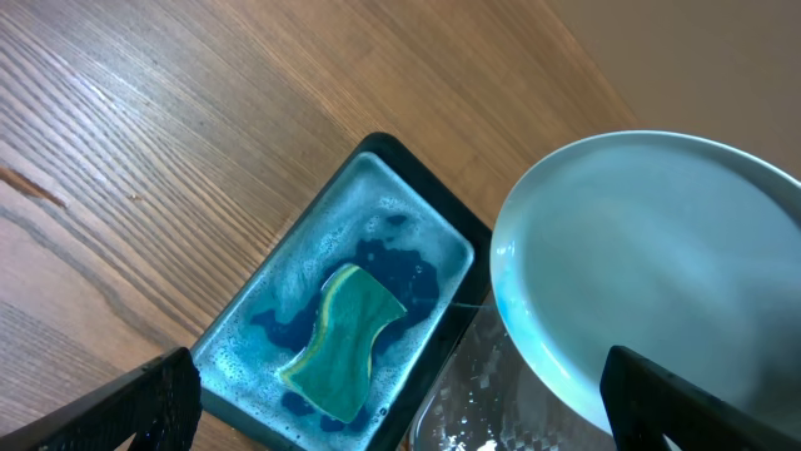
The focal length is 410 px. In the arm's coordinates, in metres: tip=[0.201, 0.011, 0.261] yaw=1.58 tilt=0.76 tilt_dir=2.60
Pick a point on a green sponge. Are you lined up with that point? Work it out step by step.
Green sponge: at (341, 345)
Where the gripper would land if it went straight down: (253, 314)
Gap right in the picture: about 0.078 m
Gap up in the picture: about -0.028 m
Picture right, in the arm's axes = (cos(yaw), sin(yaw)) = (cos(1.58), sin(1.58)) = (-0.009, 1.000)
Picture up, in the arm's axes = (-sin(yaw), cos(yaw)) = (-1.000, -0.009)
Move = gap right * picture right + gap up * picture up = 0.078 * (-0.009, 1.000) + (-0.028) * (-1.000, -0.009) = (0.027, 0.078) m
Goal = tip + move = (0.201, 0.011) + (0.027, 0.078) = (0.228, 0.089) m
Distance to move = sqrt(0.027^2 + 0.078^2) = 0.083 m
Lined up (within 0.02 m)? 0.083 >= 0.02, so no
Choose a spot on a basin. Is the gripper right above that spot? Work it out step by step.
Basin: at (270, 288)
Where the gripper would land if it went straight down: (253, 314)
Gap right in the picture: about 0.013 m
Gap up in the picture: about 0.021 m
Picture right, in the arm's axes = (cos(yaw), sin(yaw)) = (cos(1.58), sin(1.58)) = (-0.009, 1.000)
Picture up, in the arm's axes = (-sin(yaw), cos(yaw)) = (-1.000, -0.009)
Move = gap right * picture right + gap up * picture up = 0.013 * (-0.009, 1.000) + 0.021 * (-1.000, -0.009) = (-0.021, 0.013) m
Goal = tip + move = (0.201, 0.011) + (-0.021, 0.013) = (0.180, 0.024) m
Distance to move = sqrt((-0.021)^2 + 0.013^2) = 0.025 m
Lined up (within 0.02 m)? 0.025 >= 0.02, so no
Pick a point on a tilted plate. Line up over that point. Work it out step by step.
Tilted plate: at (677, 276)
Where the gripper would land if it went straight down: (253, 314)
Gap right in the picture: about 0.181 m
Gap up in the picture: about 0.028 m
Picture right, in the arm's axes = (cos(yaw), sin(yaw)) = (cos(1.58), sin(1.58)) = (-0.009, 1.000)
Picture up, in the arm's axes = (-sin(yaw), cos(yaw)) = (-1.000, -0.009)
Move = gap right * picture right + gap up * picture up = 0.181 * (-0.009, 1.000) + 0.028 * (-1.000, -0.009) = (-0.030, 0.181) m
Goal = tip + move = (0.201, 0.011) + (-0.030, 0.181) = (0.171, 0.192) m
Distance to move = sqrt((-0.030)^2 + 0.181^2) = 0.183 m
Already lined up (within 0.02 m)? 0.183 >= 0.02, so no
